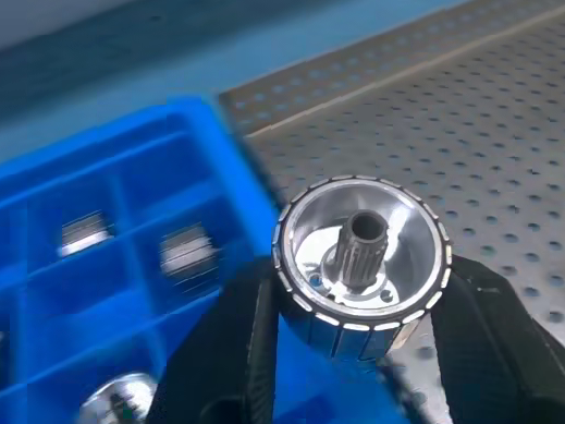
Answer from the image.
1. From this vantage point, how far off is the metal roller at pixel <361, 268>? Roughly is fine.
That's 9cm.
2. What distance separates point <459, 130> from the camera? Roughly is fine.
Approximately 29cm.
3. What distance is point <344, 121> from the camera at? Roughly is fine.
Around 32cm.
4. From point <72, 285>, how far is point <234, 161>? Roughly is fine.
Looks like 10cm.
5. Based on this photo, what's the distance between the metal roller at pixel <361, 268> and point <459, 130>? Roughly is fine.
Somewhere around 23cm.
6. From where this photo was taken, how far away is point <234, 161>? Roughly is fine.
Roughly 20cm.
